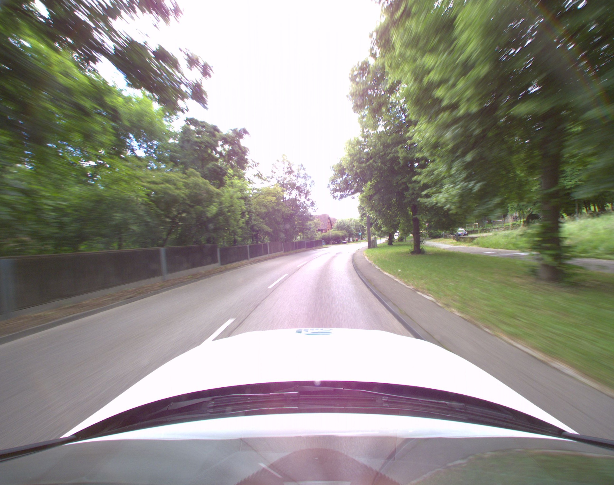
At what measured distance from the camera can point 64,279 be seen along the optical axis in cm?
502

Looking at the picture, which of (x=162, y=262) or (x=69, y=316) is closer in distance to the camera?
(x=69, y=316)

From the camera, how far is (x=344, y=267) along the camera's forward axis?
42.4 feet

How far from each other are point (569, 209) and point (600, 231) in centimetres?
1037

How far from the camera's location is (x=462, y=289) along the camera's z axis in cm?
533

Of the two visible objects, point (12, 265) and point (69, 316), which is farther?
point (69, 316)

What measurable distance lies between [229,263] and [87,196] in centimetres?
653

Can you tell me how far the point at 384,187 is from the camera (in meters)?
13.0

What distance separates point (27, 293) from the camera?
4.40 metres

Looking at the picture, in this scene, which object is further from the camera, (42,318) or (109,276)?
(109,276)

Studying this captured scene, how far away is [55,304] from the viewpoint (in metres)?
4.82

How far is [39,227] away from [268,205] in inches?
606

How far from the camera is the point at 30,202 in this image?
7.31 meters

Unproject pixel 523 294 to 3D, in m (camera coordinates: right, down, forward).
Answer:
(4.14, 1.04, 4.49)

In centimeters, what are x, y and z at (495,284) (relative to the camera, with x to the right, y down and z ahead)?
(428, 100, 534)

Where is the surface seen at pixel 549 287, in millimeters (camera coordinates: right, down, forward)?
(5263, 1006, 5071)

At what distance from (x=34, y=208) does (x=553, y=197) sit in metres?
13.5

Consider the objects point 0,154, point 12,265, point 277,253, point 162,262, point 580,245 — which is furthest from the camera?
point 277,253

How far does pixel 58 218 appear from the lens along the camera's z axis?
720cm

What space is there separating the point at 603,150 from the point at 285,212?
2080cm

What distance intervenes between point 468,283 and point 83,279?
30.7 ft

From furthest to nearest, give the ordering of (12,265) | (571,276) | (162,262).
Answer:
(162,262)
(571,276)
(12,265)

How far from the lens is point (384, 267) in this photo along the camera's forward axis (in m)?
10.5
